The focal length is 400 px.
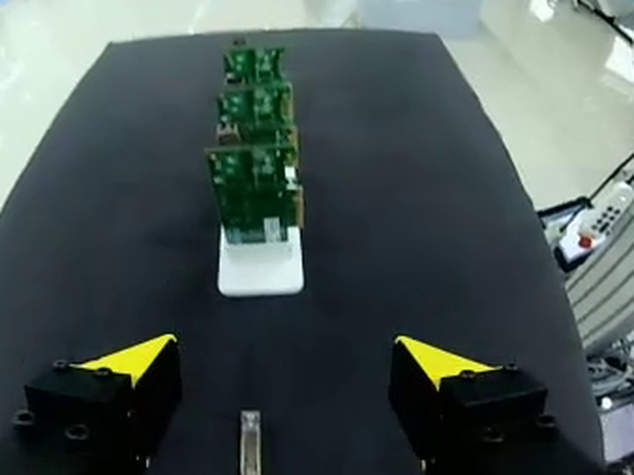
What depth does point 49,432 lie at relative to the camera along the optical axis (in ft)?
0.179

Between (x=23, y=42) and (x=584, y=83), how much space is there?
14.587 ft

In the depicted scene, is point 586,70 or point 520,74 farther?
point 586,70

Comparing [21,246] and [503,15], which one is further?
[503,15]

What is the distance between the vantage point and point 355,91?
0.568 metres

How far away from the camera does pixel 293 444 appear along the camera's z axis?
0.946 feet

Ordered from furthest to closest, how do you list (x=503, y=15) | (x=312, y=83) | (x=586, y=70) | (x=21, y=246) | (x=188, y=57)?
(x=503, y=15) > (x=586, y=70) > (x=188, y=57) > (x=312, y=83) > (x=21, y=246)

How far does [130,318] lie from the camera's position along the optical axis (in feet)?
1.122

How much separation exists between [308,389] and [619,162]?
7.116ft

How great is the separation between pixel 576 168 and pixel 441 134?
153.4 cm

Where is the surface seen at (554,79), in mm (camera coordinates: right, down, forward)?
(1570, -976, 2090)

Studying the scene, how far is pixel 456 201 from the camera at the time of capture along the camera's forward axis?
44.2 centimetres

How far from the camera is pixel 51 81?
6.497 feet

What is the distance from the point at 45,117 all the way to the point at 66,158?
182.9 centimetres

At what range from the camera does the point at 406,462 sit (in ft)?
0.917

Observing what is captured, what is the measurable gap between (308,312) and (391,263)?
98mm

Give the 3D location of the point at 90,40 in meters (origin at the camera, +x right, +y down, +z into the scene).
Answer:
(-1.659, -1.412, 2.286)

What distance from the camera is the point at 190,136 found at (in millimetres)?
496

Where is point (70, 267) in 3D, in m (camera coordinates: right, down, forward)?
(-0.265, 0.039, 0.368)

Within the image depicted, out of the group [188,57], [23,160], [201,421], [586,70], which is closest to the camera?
[201,421]

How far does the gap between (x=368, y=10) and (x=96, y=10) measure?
7.850ft

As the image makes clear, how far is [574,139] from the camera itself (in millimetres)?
1715

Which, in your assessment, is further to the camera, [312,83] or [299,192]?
[312,83]
